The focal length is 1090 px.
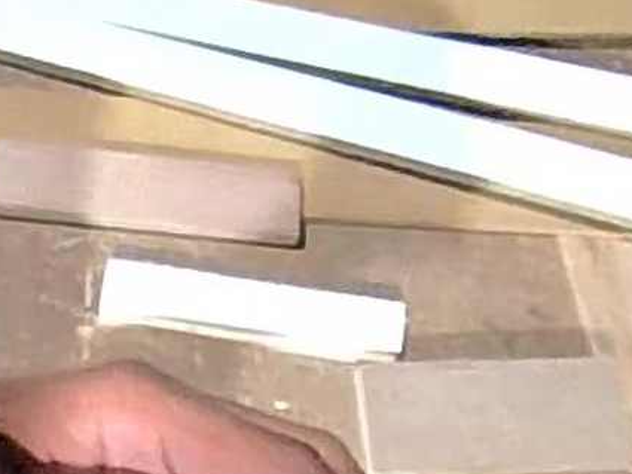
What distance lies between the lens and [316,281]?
2.517 feet

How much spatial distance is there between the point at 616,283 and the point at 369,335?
0.19 metres

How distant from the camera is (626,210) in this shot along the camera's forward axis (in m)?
0.80

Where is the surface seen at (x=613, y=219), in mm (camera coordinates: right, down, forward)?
(210, -14, 802)

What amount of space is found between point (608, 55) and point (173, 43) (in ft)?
1.14

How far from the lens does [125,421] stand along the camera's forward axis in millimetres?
274

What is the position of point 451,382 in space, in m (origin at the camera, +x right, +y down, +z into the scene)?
(0.086, 0.093, 0.727)

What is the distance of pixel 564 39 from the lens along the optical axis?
34.44 inches

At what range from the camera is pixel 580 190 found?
0.80 meters

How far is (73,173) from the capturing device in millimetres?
755

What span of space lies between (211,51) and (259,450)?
0.57m

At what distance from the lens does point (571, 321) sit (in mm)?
788

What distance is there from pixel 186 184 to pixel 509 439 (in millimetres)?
274

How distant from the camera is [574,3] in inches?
33.70

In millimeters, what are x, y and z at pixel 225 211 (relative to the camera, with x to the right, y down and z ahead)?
(-64, -18, 768)

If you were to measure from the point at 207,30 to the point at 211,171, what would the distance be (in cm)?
11.4

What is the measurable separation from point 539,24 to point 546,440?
1.073 ft

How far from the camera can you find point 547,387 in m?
0.73
